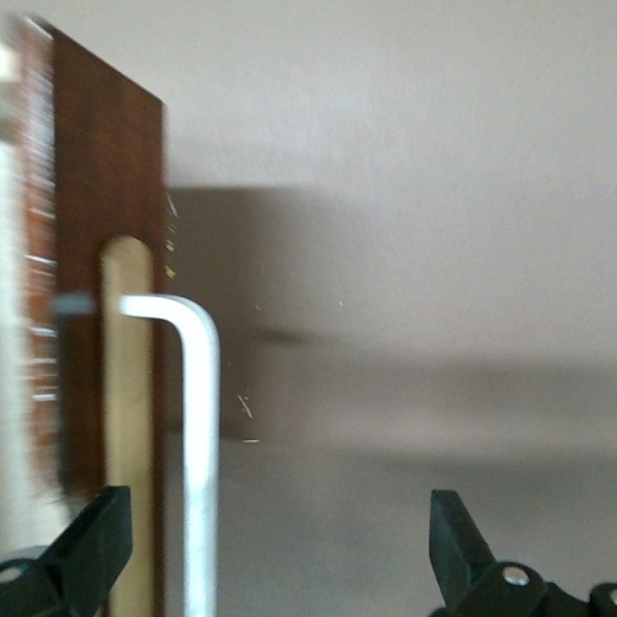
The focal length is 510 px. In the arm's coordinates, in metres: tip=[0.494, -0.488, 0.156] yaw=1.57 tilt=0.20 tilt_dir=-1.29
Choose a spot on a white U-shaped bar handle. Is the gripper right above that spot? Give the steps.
White U-shaped bar handle: at (193, 321)
Spot straight below the gripper: (346, 370)
Error right in the image ≈ -0.028 m
Error up in the image ≈ 0.058 m
Image right, in the arm's axes = (cos(yaw), sin(yaw)) = (cos(1.57), sin(1.57)) = (0.001, 1.000)
Image up, in the arm's axes = (-sin(yaw), cos(yaw)) = (-1.000, 0.001)
Move = error right × image right + error up × image up = -0.028 × (0.001, 1.000) + 0.058 × (-1.000, 0.001) = (-0.058, -0.028) m
Goal = tip + move = (0.494, -0.488) + (-0.058, -0.028) = (0.436, -0.516) m
Length of the move = √((-0.058)² + (-0.028)²) = 0.064 m
Lined up (within 0.02 m)? 0.064 ≥ 0.02, so no
